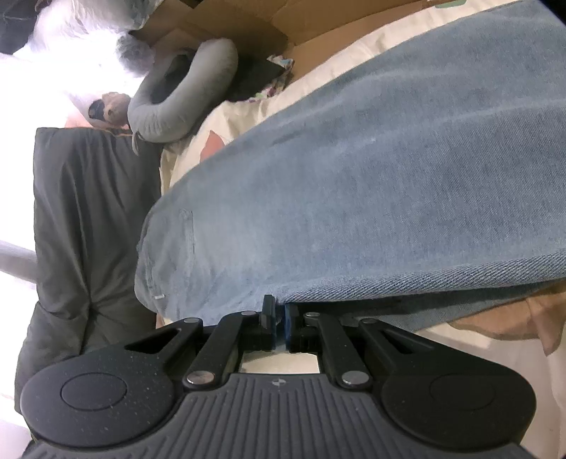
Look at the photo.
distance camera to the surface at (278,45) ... 0.379 meters
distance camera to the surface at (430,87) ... 0.138 meters
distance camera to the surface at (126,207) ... 0.522 meters
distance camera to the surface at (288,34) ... 0.344 meters
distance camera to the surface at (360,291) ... 0.118 meters
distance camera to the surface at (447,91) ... 0.129 meters
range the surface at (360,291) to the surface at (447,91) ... 0.144 meters
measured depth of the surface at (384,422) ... 0.042 meters
